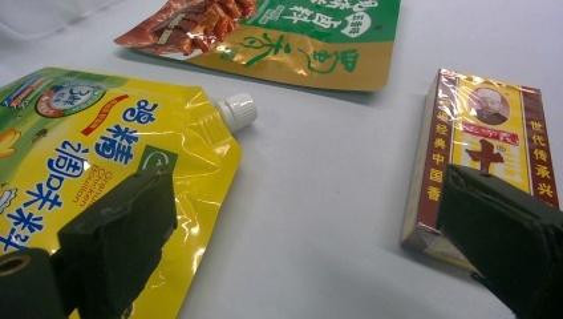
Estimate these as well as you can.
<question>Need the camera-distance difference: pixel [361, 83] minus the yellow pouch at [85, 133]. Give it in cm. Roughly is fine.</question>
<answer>5 cm.</answer>
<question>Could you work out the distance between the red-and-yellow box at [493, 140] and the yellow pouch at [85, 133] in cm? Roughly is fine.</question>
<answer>22 cm.</answer>
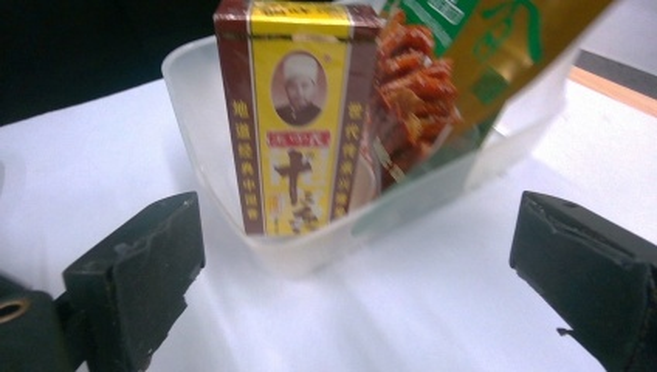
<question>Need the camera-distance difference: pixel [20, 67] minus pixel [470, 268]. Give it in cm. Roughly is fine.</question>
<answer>69 cm.</answer>
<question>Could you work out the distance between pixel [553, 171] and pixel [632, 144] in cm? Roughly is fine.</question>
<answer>7 cm.</answer>
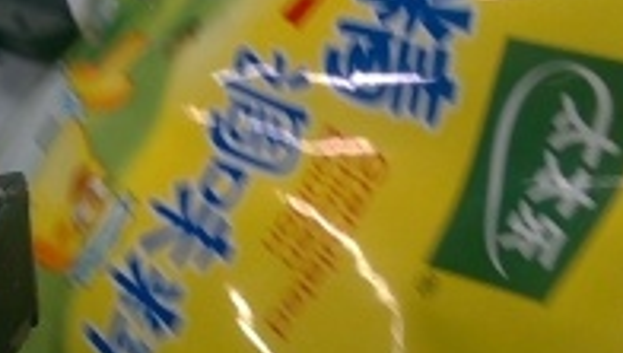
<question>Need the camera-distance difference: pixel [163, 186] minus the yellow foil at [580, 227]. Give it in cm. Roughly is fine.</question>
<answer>3 cm.</answer>
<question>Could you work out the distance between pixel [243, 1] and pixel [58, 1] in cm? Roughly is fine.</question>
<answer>7 cm.</answer>
